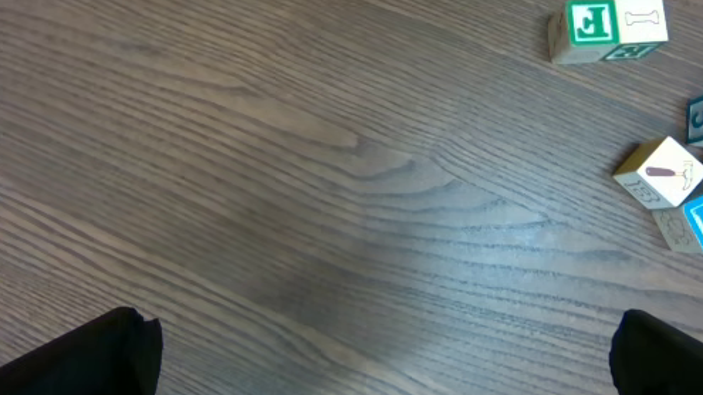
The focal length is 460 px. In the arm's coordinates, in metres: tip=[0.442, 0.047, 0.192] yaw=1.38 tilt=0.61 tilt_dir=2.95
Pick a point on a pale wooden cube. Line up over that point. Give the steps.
Pale wooden cube: at (661, 172)
Spot straight below the gripper: (364, 276)
Error right in the image ~ 0.171 m
Error up in the image ~ 0.063 m
Image right, in the arm's axes = (cos(yaw), sin(yaw)) = (cos(1.38), sin(1.38)) = (0.190, 0.982)
Image up, in the arm's axes = (-sin(yaw), cos(yaw)) = (-0.982, 0.190)
Move = error right * image right + error up * image up = 0.171 * (0.190, 0.982) + 0.063 * (-0.982, 0.190) = (-0.029, 0.180) m
New position = tip + move = (0.442, 0.047) + (-0.029, 0.180) = (0.413, 0.227) m
Length of the move = sqrt((-0.029)**2 + 0.180**2) = 0.182 m
Lined up before moving (within 0.02 m)? 0.182 >= 0.02, so no
